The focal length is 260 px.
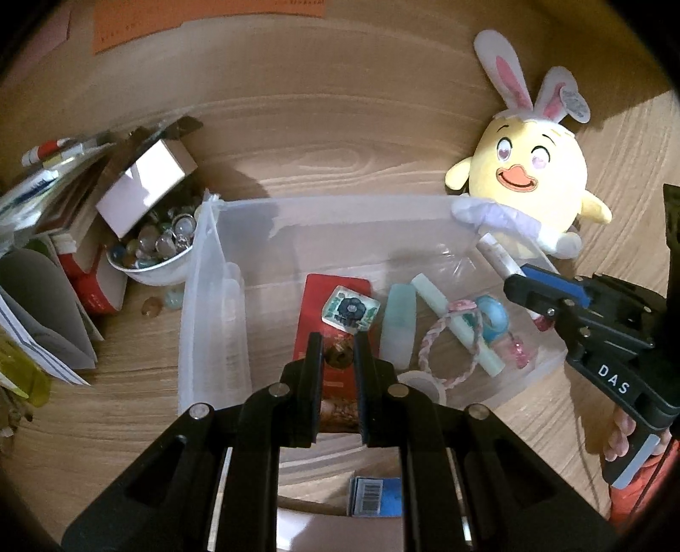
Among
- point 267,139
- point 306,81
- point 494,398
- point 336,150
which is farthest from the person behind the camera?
point 336,150

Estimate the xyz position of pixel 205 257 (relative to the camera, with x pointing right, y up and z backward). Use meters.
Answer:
(-0.075, 0.010, -0.133)

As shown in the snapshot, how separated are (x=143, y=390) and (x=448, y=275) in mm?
285

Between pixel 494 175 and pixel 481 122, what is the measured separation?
0.317ft

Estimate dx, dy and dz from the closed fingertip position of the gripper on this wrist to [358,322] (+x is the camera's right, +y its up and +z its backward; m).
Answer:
(0.013, 0.002, -0.046)

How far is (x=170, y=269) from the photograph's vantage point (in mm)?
158

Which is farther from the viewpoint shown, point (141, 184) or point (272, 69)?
point (272, 69)

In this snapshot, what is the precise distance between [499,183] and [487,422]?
0.257 metres

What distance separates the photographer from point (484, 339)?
0.600 feet

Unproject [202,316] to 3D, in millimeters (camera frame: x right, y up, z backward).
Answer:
(-66, -20, -112)

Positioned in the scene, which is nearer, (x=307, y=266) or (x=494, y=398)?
(x=494, y=398)

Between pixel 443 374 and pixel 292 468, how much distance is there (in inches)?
4.87

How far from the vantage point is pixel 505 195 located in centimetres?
22.3

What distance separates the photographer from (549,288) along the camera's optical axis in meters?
0.120

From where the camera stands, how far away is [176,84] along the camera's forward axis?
0.459 ft

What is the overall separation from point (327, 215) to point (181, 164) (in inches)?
4.44

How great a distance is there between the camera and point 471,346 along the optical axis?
176mm

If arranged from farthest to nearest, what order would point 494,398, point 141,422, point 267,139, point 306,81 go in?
1. point 267,139
2. point 306,81
3. point 494,398
4. point 141,422

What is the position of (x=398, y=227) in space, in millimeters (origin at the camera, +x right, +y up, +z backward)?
(50, 40, -213)

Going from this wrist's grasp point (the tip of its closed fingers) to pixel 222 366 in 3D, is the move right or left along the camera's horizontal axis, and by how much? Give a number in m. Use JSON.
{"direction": "left", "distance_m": 0.065}

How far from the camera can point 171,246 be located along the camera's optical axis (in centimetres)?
15.4

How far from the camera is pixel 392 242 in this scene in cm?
22.5

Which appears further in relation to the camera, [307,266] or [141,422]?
[307,266]

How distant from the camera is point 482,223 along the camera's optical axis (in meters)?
0.238

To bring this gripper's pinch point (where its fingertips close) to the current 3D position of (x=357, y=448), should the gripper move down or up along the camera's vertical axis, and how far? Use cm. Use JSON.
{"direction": "down", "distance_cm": 7.2}

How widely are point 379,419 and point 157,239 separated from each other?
0.578ft

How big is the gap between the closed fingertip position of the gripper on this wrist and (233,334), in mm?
80
